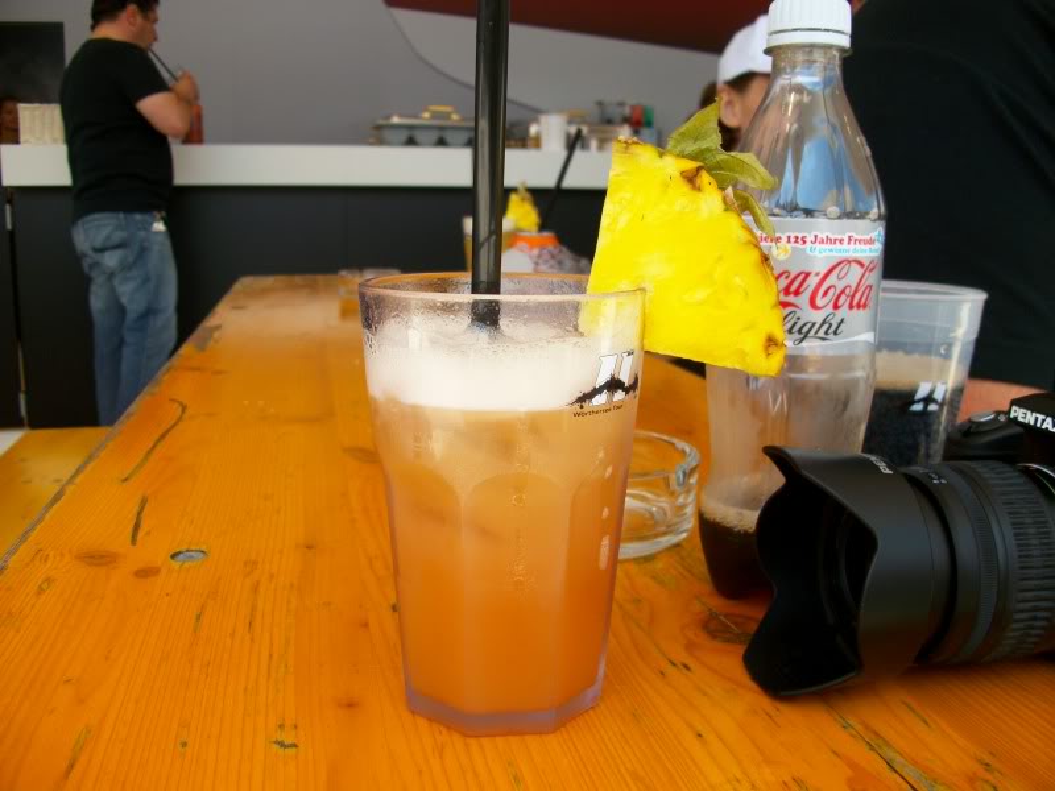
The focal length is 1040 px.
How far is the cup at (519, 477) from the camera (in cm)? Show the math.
Edges: (505, 276), (505, 731)
Physical size: about 14.3 cm
Apparent size = 731 - 276 = 455 px
Distance from the camera = focal length * physical size / apparent size = 1040 * 14.3 / 455 = 32.7 cm
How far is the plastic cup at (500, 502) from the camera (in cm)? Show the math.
Edges: (504, 275), (504, 733)
Physical size: about 14.4 cm
Apparent size = 733 - 275 = 458 px
Distance from the camera = focal length * physical size / apparent size = 1040 * 14.4 / 458 = 32.7 cm
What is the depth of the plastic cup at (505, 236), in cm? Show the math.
Edges: (470, 216), (470, 270)
Physical size: about 8.8 cm
Apparent size = 270 - 216 = 54 px
Distance from the camera = focal length * physical size / apparent size = 1040 * 8.8 / 54 = 169.5 cm
